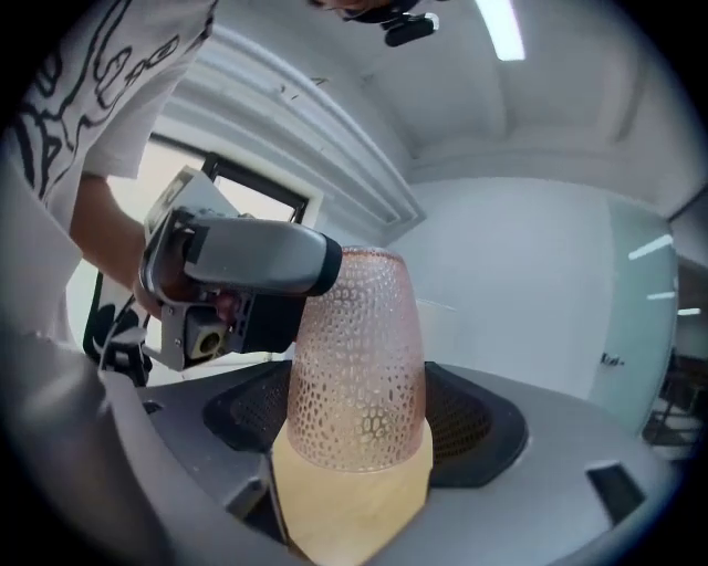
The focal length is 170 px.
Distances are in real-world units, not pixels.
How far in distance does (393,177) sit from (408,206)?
48.5cm

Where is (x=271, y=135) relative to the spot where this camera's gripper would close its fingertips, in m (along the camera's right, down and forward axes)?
(-0.615, -1.141, 0.825)

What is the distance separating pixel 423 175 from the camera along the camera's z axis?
1.82 m

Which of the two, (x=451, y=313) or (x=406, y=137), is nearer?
(x=451, y=313)

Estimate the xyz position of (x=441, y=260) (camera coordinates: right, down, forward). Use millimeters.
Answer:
(849, -209, 1530)

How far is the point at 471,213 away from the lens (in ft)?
4.52

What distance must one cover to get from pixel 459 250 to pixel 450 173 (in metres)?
0.97

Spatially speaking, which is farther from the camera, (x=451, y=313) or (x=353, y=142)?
(x=353, y=142)

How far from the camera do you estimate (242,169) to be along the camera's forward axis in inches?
41.65

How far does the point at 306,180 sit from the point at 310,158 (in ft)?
0.64

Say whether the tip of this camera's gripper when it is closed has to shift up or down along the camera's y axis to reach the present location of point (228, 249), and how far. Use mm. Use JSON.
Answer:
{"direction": "up", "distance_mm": 66}

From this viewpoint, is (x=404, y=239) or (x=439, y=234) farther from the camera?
(x=404, y=239)

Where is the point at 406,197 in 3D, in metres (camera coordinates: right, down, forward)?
(0.477, -0.787, 1.431)

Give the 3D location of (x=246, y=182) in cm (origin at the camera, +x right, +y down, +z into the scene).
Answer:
(-89.7, -81.3, 111.8)

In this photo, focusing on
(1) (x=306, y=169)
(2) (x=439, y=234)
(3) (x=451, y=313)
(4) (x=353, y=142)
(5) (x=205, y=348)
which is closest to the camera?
(5) (x=205, y=348)

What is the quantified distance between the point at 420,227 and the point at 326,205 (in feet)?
3.42

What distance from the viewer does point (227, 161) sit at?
37.43 inches

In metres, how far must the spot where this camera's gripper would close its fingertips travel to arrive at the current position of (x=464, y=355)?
1.58

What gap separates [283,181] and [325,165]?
38.8cm

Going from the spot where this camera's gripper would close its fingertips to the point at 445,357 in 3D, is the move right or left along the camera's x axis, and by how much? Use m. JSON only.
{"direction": "right", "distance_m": 0.181}

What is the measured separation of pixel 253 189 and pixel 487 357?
2401 millimetres

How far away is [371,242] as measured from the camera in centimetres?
191.5

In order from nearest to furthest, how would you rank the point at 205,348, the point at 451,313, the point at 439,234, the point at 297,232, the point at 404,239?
the point at 297,232 → the point at 205,348 → the point at 451,313 → the point at 439,234 → the point at 404,239

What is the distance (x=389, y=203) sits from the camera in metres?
1.67

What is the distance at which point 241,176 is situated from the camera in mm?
1062

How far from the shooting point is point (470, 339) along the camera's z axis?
4.014 feet

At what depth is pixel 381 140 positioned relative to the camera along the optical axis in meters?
1.58
